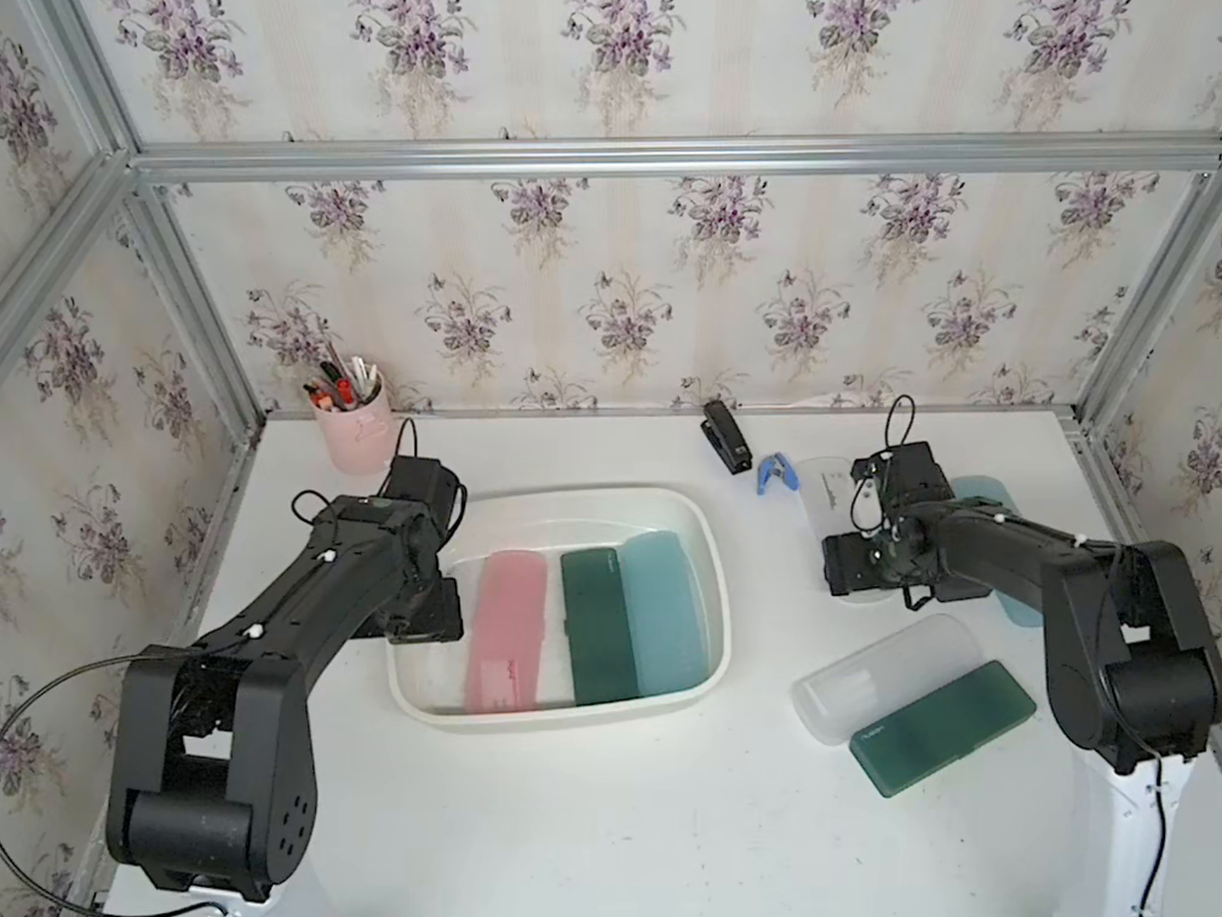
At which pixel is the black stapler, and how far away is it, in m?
(718, 423), 1.170 m
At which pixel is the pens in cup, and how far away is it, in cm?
(333, 389), 108.3 cm
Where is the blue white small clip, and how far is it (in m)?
(776, 463), 1.156 m
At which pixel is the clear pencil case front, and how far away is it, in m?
(836, 700), 0.942 m
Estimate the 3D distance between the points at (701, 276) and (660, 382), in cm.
17.1
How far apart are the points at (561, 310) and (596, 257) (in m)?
0.091
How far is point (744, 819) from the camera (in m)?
0.879
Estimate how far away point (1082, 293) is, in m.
1.143
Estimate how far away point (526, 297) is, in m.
1.132
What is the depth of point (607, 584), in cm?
102.2
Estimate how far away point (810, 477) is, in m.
1.149
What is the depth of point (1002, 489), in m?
1.129
